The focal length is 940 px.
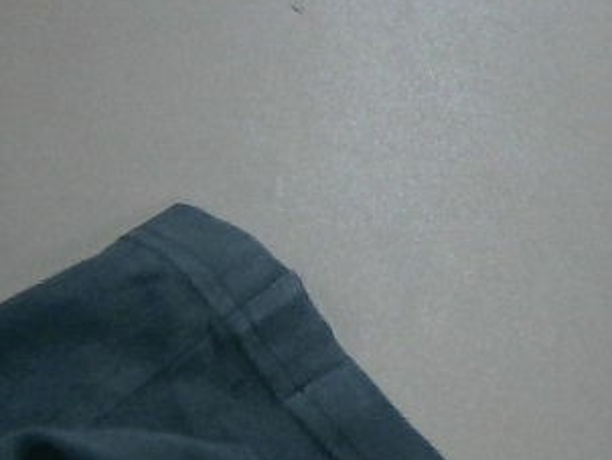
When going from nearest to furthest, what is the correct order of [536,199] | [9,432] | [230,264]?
[9,432] < [230,264] < [536,199]

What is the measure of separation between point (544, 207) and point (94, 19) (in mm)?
153

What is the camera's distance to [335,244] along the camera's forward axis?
0.280 m

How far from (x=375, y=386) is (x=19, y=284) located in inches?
4.09

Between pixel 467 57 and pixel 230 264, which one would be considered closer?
pixel 230 264

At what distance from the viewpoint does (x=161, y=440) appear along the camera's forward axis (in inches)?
9.20

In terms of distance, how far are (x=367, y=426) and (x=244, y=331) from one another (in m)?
0.043

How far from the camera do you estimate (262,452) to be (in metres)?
0.250

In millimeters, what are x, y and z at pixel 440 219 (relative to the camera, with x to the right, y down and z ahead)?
(41, -3, 286)

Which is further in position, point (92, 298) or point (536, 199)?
point (536, 199)

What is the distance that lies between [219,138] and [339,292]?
61 millimetres

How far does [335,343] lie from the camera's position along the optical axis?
0.264 m

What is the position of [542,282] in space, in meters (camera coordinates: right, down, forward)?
(0.072, 0.016, 0.281)

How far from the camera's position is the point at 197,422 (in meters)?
0.251

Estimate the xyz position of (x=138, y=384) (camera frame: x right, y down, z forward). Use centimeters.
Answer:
(-4.5, 4.1, 25.3)

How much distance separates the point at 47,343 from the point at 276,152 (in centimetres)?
8.9

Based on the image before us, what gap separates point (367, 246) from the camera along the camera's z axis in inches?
11.04

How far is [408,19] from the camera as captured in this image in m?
0.313

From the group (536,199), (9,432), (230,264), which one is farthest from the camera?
(536,199)

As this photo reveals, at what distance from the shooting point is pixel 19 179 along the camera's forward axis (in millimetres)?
279

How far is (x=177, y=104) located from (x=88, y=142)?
0.029 meters

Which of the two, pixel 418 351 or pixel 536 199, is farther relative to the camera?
pixel 536 199

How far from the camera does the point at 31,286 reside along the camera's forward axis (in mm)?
266
